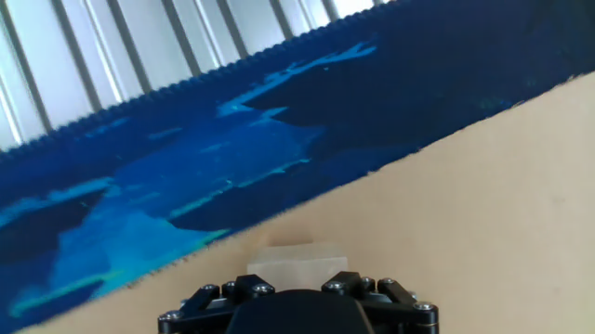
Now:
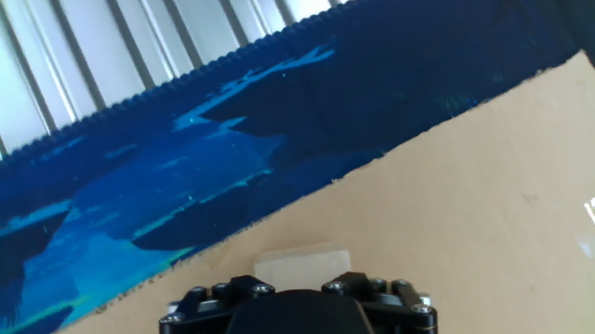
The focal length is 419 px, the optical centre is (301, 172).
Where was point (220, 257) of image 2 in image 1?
[256, 241]
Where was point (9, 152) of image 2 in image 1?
[55, 128]
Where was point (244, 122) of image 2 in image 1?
[285, 111]
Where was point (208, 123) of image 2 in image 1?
[251, 111]
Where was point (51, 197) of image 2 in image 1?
[93, 173]
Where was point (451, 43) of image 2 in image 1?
[487, 47]
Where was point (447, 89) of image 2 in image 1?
[482, 91]
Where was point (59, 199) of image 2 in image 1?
[100, 176]
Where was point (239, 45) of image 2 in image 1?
[284, 38]
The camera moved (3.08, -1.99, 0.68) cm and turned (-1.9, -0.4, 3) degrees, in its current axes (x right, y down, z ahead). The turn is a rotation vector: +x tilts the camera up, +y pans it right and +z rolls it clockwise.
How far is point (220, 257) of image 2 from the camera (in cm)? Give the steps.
Same point in image 1: (256, 241)
Lens distortion: small
With the camera's turn undone = (256, 241) rotated by (1.9, 0.4, -3) degrees = (262, 229)
Shift in x = 262 - 220 = 42 px
Pixels from centre = 262 - 301 = -39 px
Depth = (focal length * move right - pixels from centre * move ahead) / shift = (419 * 3.08 - (-39) * 0.68) / 42 = (1290.52 - (-26.52)) / 42 = 1317.04 / 42 = 31.4 cm
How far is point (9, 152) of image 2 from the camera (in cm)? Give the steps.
Same point in image 1: (55, 128)
Lens distortion: small
With the camera's turn undone = (55, 128) rotated by (1.9, 0.4, -3) degrees = (56, 127)
Shift in x = 56 - 9 = 47 px
Pixels from centre = 56 - 301 = -245 px
Depth = (focal length * move right - pixels from centre * move ahead) / shift = (419 * 3.08 - (-245) * 0.68) / 47 = (1290.52 - (-166.6)) / 47 = 1457.12 / 47 = 31.0 cm
